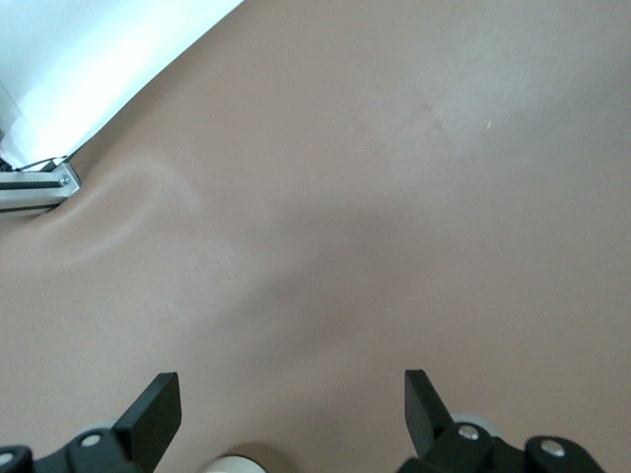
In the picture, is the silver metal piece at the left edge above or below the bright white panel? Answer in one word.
Below
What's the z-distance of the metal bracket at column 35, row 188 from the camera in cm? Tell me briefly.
45.6 centimeters, roughly.
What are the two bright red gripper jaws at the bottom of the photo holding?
The gripper jaws are black, not red, and they aren't holding anything.
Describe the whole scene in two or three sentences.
A smooth, tan surface with soft ripples and shadows fills most of the view. A bright white panel and the end of a silver metal piece are at the upper left. Two black gripper jaws reach in from the bottom, with part of a rounded white object between them.
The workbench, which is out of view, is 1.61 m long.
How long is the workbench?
1.61 m
